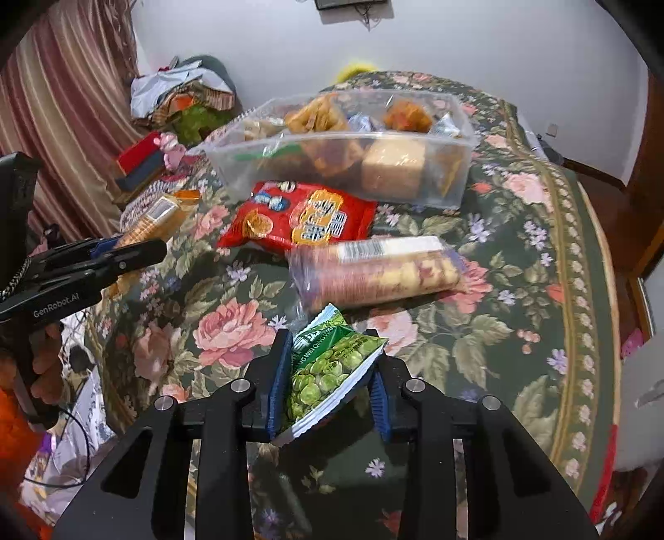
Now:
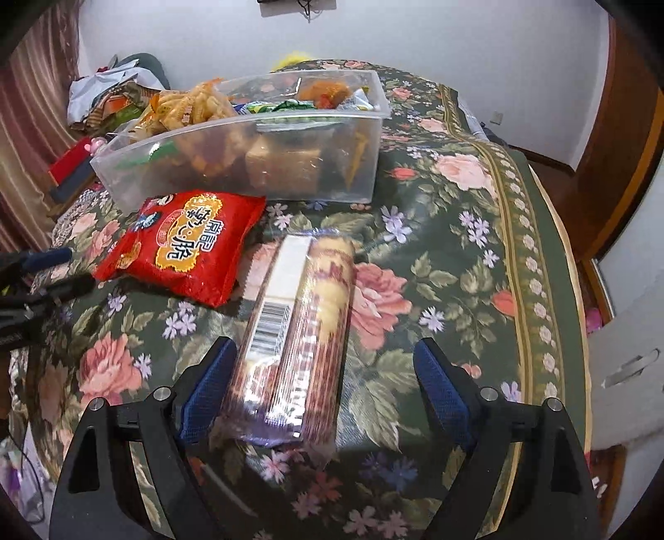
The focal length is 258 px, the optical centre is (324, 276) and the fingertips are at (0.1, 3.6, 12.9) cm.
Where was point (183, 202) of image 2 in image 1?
[307, 194]
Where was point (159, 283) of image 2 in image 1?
[293, 257]
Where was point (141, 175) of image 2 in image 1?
[254, 168]
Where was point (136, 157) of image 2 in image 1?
[256, 151]
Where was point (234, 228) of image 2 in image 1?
[355, 220]
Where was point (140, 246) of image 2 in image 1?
[271, 225]
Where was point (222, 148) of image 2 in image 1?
[342, 154]
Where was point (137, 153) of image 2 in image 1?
[257, 148]
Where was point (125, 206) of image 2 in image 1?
[235, 193]
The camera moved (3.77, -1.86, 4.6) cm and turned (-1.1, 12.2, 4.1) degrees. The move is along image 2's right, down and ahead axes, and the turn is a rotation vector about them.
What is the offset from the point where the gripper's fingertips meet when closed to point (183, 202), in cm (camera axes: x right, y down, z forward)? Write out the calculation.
In image 1: (307, 194)
Lens distortion: too large to triangulate
Estimated depth: about 16.0 cm
Right of the camera: about -10.2 cm
Down from the camera: about -5.3 cm
Offset = (right, down, depth) - fingertips = (-10.2, -5.3, 16.0) - (0.1, 3.6, 12.9) = (-10.3, -8.9, 3.1) cm
Would closing now pinch that exact spot? no
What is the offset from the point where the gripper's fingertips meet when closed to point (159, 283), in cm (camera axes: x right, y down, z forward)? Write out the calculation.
In image 1: (293, 257)
Lens distortion: too large to triangulate
Estimated depth: about 13.5 cm
Right of the camera: about -10.1 cm
Down from the camera: about 0.4 cm
Offset = (right, down, depth) - fingertips = (-10.1, 0.4, 13.5) - (0.1, 3.6, 12.9) = (-10.2, -3.2, 0.6) cm
Would closing now pinch that exact spot? no
